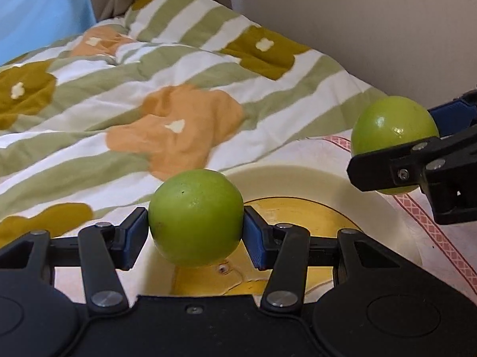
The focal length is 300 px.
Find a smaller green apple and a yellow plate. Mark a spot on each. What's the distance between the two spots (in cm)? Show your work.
Smaller green apple: at (195, 222), depth ≈ 13.3 cm
Yellow plate: at (282, 179), depth ≈ 23.8 cm
Gap across the image ≈ 7.3 cm
Depth gap = 23.8 - 13.3 = 10.5 cm
Total distance = √(gap across the image² + depth gap²) = √(7.3² + 10.5²) = 12.8 cm
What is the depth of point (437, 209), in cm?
6.9
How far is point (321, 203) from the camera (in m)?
0.232
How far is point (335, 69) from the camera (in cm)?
61.7
